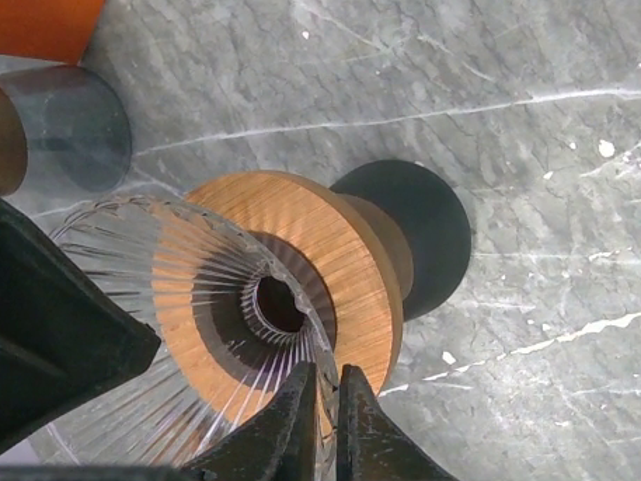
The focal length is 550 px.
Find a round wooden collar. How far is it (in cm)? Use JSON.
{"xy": [288, 206], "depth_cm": 18.3}
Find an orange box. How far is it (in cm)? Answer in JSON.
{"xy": [35, 14], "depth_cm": 32.2}
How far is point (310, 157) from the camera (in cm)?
32.7
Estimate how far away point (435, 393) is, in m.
0.34
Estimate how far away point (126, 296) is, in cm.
20.4
